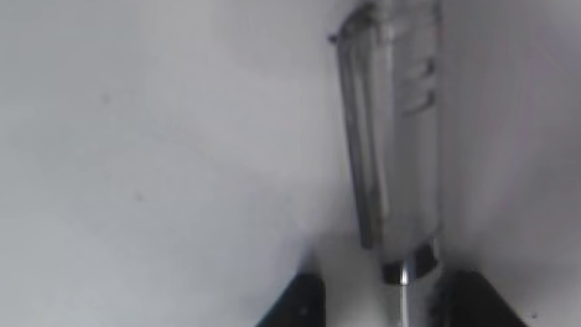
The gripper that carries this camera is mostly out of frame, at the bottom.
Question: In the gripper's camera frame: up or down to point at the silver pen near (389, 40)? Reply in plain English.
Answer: Up.

